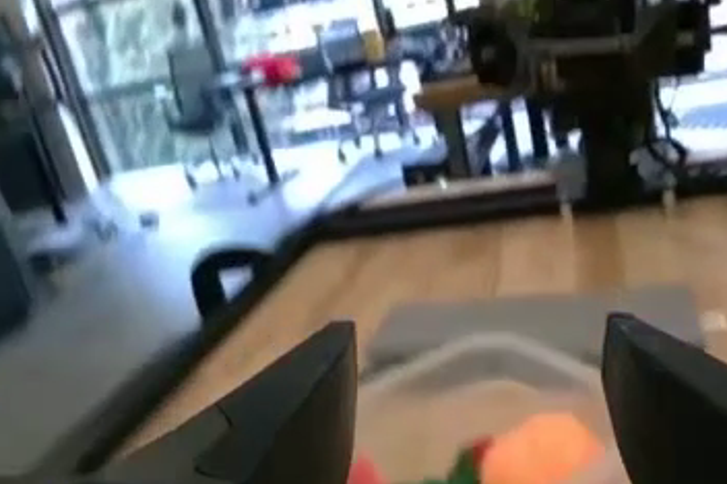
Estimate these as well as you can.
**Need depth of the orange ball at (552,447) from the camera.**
28.0 centimeters

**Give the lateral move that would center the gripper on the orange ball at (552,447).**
4.7 centimeters right

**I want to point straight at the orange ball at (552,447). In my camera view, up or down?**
down

